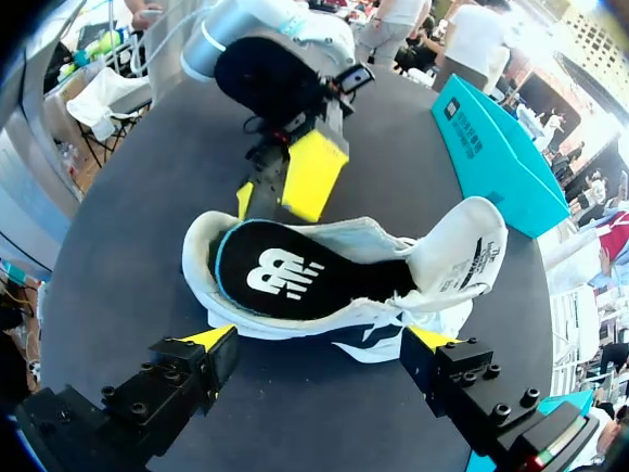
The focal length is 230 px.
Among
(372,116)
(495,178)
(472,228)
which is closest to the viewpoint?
(472,228)

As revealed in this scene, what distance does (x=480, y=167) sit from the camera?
0.324 meters

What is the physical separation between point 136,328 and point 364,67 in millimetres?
306

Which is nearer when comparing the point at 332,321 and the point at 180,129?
the point at 332,321

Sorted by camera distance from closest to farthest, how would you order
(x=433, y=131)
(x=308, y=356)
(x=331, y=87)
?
(x=331, y=87) < (x=308, y=356) < (x=433, y=131)

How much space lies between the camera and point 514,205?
316 millimetres

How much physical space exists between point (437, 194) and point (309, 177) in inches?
12.47

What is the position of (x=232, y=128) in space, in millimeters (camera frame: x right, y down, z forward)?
(-132, -174, 323)

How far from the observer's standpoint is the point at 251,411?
0.537ft

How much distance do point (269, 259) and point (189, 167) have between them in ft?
0.729

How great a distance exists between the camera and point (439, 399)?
2.32 inches

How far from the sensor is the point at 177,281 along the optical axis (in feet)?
0.678

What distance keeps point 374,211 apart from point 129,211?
1.090 feet

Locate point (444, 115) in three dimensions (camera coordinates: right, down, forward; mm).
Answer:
(324, -310, 452)

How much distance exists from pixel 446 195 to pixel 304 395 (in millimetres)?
374

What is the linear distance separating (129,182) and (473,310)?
1.748 feet

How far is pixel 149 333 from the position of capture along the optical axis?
0.570ft

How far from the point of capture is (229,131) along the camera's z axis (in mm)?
318

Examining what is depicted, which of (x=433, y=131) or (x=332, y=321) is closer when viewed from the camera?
(x=332, y=321)

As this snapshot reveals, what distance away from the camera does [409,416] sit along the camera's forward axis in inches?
7.18

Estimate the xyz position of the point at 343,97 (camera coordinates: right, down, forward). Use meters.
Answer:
(0.019, -0.098, 0.138)

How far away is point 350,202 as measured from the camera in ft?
0.973
